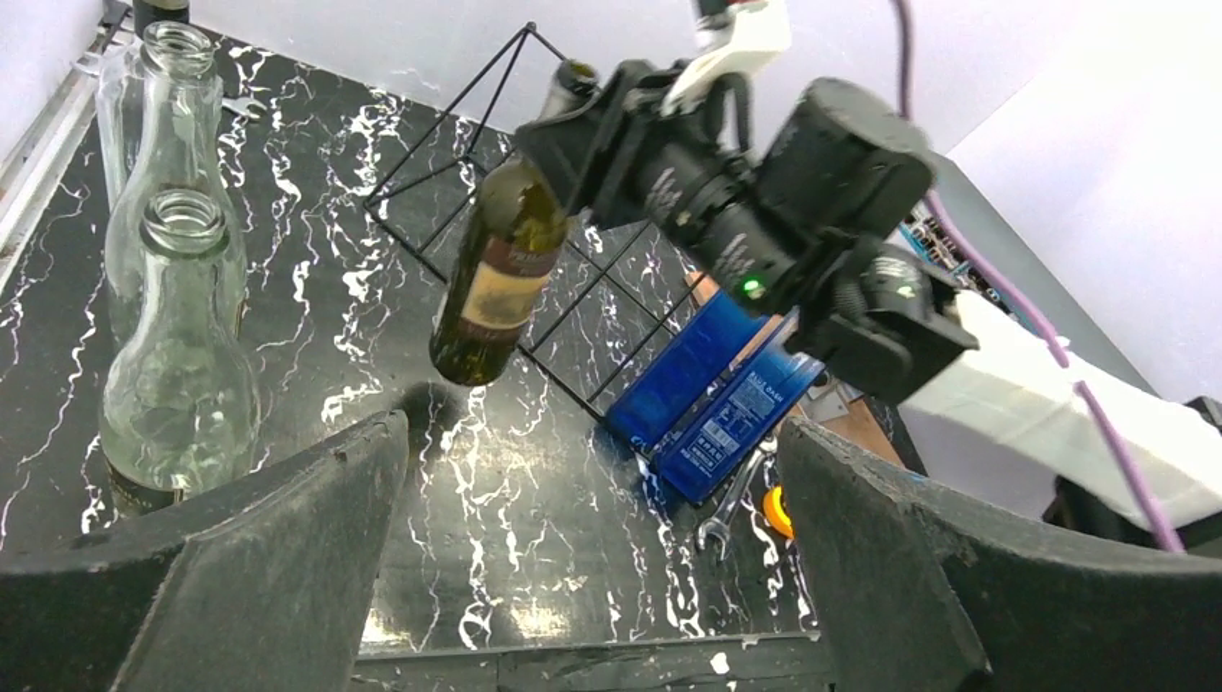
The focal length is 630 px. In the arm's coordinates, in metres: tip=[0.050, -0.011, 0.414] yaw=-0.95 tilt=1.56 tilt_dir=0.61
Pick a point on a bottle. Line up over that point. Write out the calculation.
Bottle: pixel (180, 400)
Where the gripper would land: below the picture
Error right in the picture ≈ -0.122 m
Error up in the picture ≈ 0.103 m
Picture right, in the arm's axes = (cos(yaw), sin(yaw)) = (cos(-0.95), sin(-0.95)) = (0.582, -0.813)
Picture up, in the arm's axes = (-sin(yaw), cos(yaw)) = (0.813, 0.582)
Move = error right × picture right + error up × picture up = -0.122 × (0.582, -0.813) + 0.103 × (0.813, 0.582) = (0.013, 0.159) m
Target = tip + move = (0.050, -0.011) + (0.013, 0.159) = (0.063, 0.148) m
Length of the move = √(0.013² + 0.159²) = 0.160 m
Lined up to begin with (within 0.02 m)? 0.160 ≥ 0.02, so no
